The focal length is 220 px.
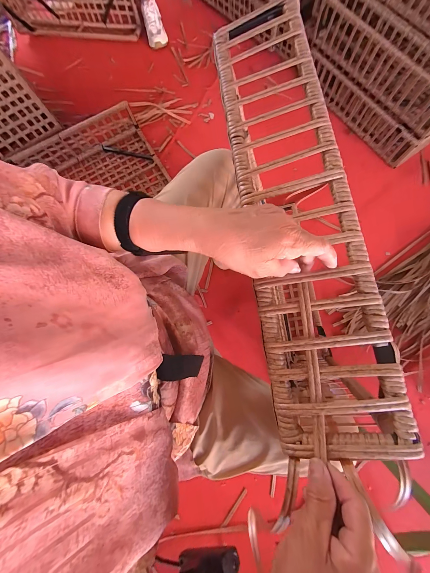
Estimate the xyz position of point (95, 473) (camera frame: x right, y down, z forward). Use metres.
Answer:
(-0.083, 0.131, 0.159)

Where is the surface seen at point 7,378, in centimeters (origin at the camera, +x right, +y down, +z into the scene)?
(-11.0, 4.9, 12.5)

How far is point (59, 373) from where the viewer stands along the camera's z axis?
14.7cm

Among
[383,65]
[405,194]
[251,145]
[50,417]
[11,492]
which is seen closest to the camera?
[11,492]

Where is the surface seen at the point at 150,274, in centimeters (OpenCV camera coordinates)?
(-10.5, -2.0, 37.7)

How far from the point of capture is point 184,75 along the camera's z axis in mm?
1142

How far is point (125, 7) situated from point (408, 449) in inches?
77.12

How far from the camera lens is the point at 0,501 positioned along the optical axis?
11.7cm

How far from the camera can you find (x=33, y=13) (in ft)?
3.989

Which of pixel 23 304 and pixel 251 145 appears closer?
pixel 23 304

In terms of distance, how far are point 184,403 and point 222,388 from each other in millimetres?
109

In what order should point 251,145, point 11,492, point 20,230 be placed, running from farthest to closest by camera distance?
point 251,145, point 20,230, point 11,492

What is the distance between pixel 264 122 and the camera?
31.3 centimetres

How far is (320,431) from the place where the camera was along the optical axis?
223mm

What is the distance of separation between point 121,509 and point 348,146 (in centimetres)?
142.7

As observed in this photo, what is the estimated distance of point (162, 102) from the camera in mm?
1124

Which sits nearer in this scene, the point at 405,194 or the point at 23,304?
the point at 23,304

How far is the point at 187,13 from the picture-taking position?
4.179 ft

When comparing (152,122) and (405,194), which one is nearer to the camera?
(405,194)

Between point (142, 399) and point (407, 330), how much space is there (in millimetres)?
1033

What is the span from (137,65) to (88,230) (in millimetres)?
1386

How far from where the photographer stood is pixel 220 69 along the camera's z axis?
1.166ft

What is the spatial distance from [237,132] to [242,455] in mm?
507
